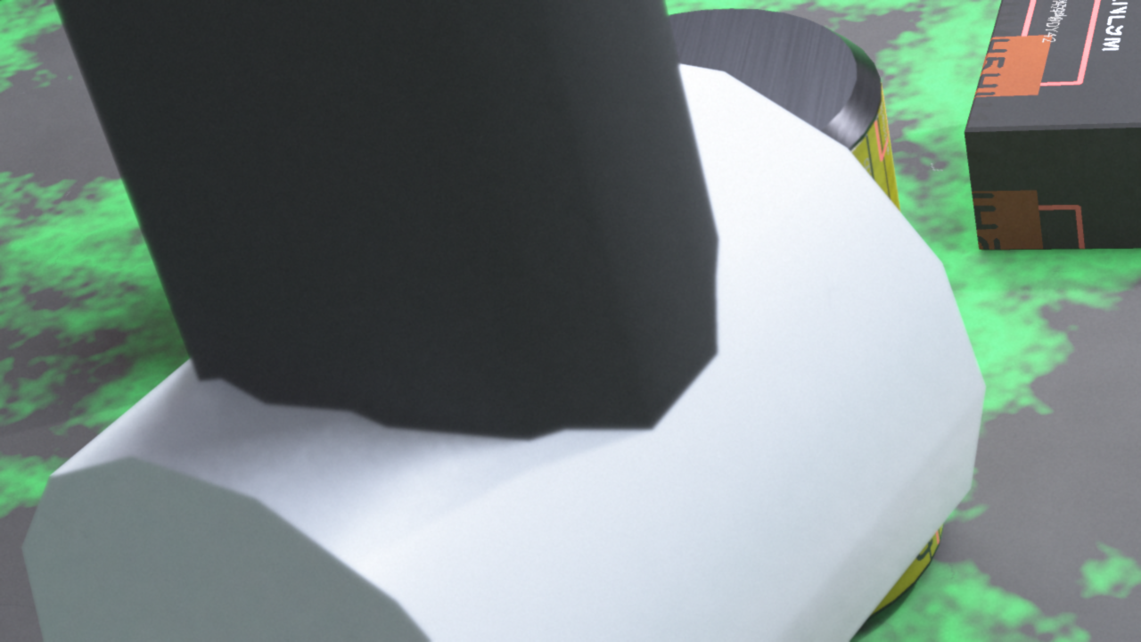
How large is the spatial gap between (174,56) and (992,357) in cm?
34.0

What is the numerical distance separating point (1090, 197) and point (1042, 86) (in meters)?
0.029

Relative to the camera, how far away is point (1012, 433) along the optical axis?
0.522 metres

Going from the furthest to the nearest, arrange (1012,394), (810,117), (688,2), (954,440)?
(688,2) → (1012,394) → (810,117) → (954,440)

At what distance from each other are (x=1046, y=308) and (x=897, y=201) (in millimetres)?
118

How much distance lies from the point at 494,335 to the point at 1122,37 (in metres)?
0.368

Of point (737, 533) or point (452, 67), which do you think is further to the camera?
point (737, 533)

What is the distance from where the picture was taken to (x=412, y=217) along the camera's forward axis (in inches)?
9.53

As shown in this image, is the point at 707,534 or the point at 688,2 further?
the point at 688,2

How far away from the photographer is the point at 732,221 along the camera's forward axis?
0.284 m

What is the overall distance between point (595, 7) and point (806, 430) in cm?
6.1

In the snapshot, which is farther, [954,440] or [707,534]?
[954,440]

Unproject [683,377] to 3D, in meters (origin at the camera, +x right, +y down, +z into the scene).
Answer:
(0.013, 0.006, 0.269)

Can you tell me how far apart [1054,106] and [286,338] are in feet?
1.132

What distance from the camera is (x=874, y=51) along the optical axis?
2.209 ft

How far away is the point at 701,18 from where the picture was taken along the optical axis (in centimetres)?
47.0

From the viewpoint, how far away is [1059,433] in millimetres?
519

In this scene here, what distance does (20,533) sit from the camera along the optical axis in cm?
56.5

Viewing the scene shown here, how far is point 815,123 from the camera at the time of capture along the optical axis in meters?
0.428

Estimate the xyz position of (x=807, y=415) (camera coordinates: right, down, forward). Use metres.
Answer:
(0.027, 0.011, 0.278)

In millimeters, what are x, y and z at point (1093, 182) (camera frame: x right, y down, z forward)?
(122, -32, 561)

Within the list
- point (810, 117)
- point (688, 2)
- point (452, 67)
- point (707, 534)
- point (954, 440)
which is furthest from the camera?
point (688, 2)

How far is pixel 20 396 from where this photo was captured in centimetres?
61.4
